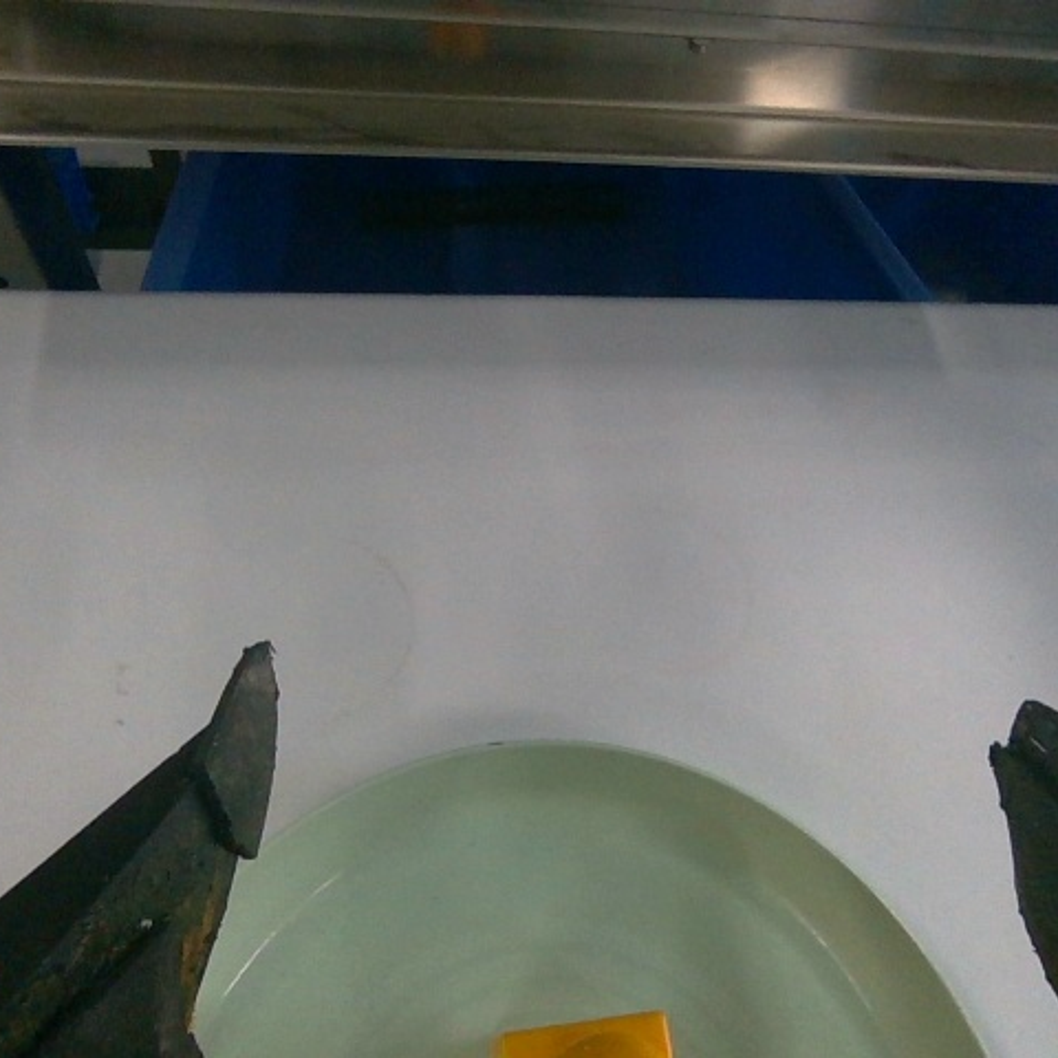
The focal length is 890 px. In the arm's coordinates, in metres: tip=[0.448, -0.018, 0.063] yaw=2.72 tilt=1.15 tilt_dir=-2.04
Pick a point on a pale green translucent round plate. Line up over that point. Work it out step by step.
Pale green translucent round plate: pixel (490, 891)
Going straight down, the gripper lands at: (548, 952)
Gap right in the picture: about -0.013 m
Gap up in the picture: about 0.013 m
Picture right, in the arm's axes = (cos(yaw), sin(yaw)) = (cos(2.72), sin(2.72)) = (-0.912, 0.409)
Picture up, in the arm's axes = (-sin(yaw), cos(yaw)) = (-0.409, -0.912)
Move = gap right * picture right + gap up * picture up = -0.013 * (-0.912, 0.409) + 0.013 * (-0.409, -0.912) = (0.007, -0.017) m
New position = tip + move = (0.448, -0.018) + (0.007, -0.017) = (0.455, -0.035) m
Distance to move = sqrt(0.007^2 + (-0.017)^2) = 0.018 m
Lined up before moving (within 0.02 m)? 0.018 < 0.02, so yes
